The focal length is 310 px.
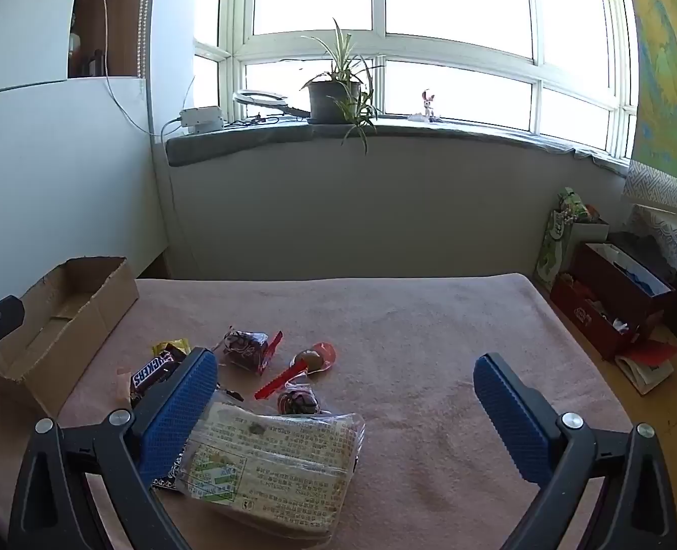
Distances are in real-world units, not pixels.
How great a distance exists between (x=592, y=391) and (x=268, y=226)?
78.4 cm

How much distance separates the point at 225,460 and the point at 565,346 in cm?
34.9

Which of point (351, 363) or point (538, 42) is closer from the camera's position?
point (351, 363)

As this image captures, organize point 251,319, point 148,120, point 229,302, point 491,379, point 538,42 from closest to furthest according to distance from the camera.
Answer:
point 491,379 < point 251,319 < point 229,302 < point 148,120 < point 538,42

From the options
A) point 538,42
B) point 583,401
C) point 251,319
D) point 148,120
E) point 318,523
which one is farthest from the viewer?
point 538,42

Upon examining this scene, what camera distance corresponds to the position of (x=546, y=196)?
2.516 ft

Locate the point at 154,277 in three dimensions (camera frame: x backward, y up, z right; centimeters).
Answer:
(-86.0, -1.2, -58.3)

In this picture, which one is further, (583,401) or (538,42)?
(538,42)

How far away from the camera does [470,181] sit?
76.0 cm

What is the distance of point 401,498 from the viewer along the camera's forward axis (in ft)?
0.57

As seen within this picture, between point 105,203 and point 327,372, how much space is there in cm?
64.3

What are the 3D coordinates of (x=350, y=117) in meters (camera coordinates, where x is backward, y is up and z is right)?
(-0.650, 0.362, 0.026)

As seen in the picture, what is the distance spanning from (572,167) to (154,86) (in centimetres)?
126.7

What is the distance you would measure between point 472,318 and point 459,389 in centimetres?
11.7

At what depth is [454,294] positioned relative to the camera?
1.289 feet

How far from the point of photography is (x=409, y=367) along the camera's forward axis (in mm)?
291

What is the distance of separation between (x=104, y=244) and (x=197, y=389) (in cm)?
69.2

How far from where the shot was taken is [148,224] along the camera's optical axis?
0.75 meters

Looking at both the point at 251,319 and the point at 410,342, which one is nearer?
the point at 410,342

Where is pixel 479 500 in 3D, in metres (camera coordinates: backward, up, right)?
(-0.162, -0.164, 0.100)

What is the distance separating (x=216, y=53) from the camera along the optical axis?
3.355 feet

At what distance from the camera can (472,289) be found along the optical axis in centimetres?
40.2

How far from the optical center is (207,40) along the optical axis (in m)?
1.01
